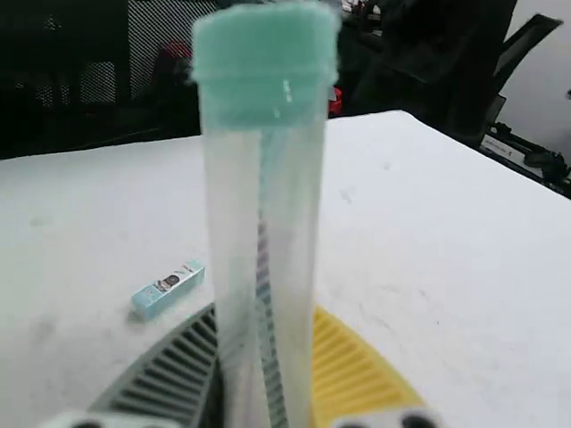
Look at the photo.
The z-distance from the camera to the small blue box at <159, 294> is 29.7 centimeters.
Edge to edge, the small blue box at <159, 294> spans 1.8 centimeters.
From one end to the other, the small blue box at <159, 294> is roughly 6.0 centimeters.
